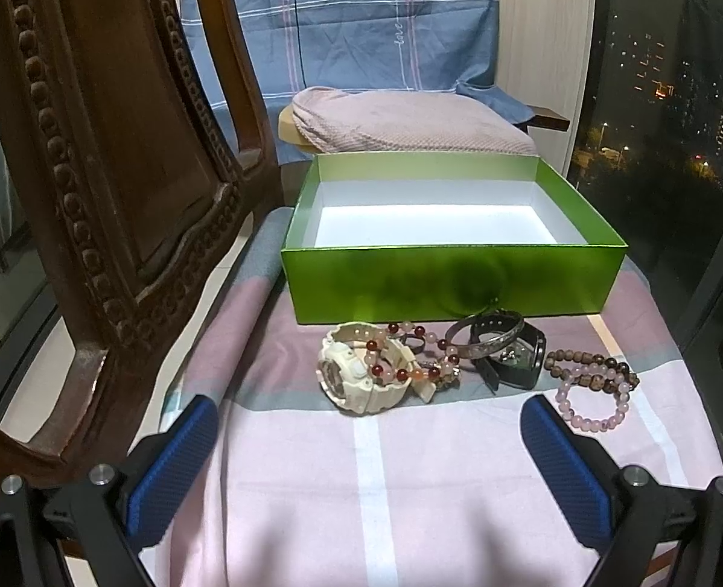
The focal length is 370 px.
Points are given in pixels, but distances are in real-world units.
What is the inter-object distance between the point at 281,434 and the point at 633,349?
0.29m

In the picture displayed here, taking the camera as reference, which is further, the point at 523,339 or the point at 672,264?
the point at 672,264

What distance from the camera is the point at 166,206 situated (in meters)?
0.21

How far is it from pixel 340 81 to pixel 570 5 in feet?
2.65

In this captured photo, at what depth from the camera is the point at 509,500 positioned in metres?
0.18

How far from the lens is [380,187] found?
1.405 feet

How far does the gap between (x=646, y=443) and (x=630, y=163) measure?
1038 mm

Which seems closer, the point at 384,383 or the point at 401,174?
the point at 384,383

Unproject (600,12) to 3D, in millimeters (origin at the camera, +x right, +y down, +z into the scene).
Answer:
(777, -920, 751)

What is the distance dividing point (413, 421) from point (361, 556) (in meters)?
0.09

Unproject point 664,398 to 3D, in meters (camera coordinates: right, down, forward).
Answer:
(0.237, 0.083, 0.209)

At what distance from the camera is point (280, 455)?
208 mm

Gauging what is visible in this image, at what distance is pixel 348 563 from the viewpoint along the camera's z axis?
156 mm

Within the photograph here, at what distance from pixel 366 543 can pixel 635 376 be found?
0.753ft

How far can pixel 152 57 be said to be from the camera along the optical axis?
0.18 metres

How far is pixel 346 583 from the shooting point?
0.15 metres

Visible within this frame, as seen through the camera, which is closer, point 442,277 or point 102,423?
point 102,423

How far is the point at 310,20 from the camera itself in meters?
0.83

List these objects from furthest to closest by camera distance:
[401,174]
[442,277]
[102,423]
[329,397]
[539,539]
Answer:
[401,174]
[442,277]
[329,397]
[539,539]
[102,423]

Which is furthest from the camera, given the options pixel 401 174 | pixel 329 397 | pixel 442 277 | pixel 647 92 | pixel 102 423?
pixel 647 92

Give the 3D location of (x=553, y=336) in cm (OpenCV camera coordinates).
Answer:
(15.7, 3.5, 27.4)

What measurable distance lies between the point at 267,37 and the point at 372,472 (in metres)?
1.07

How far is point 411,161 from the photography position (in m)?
0.41
